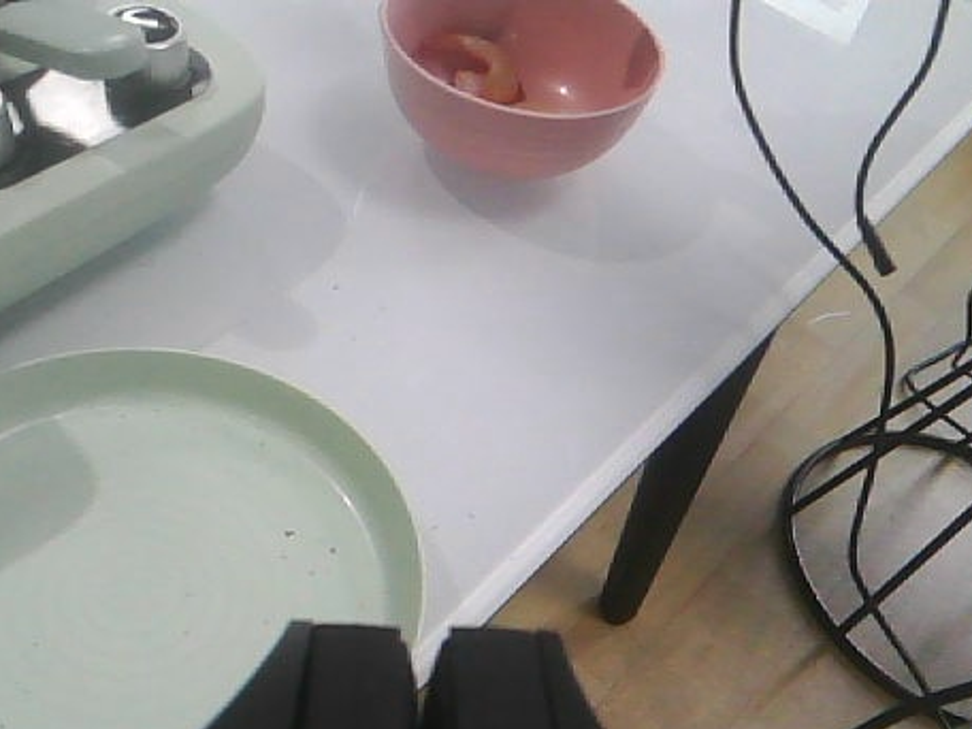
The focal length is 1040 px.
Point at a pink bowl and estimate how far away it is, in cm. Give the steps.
Location: (587, 58)
Edge pixels: (393, 89), (651, 89)
Size in pixels = 651 - 393 = 258 px
Physical size ~ 12.3 cm
Depth = focal length * physical size / size in pixels = 1040 * 12.3 / 258 = 49.6 cm
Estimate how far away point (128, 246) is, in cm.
44.5
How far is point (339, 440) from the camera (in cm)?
37.3
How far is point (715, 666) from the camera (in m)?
1.313
